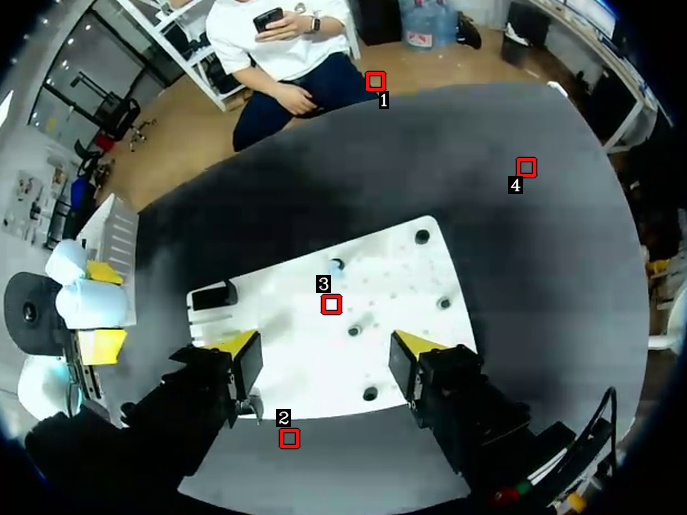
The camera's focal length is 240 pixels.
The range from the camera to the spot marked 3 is 21.0 centimeters.
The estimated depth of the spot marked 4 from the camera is 20.0 centimeters.
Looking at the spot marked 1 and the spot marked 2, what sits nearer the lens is the spot marked 2.
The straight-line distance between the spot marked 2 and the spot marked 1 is 169.0 centimeters.
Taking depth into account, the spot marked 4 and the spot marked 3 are 27.3 centimeters apart.
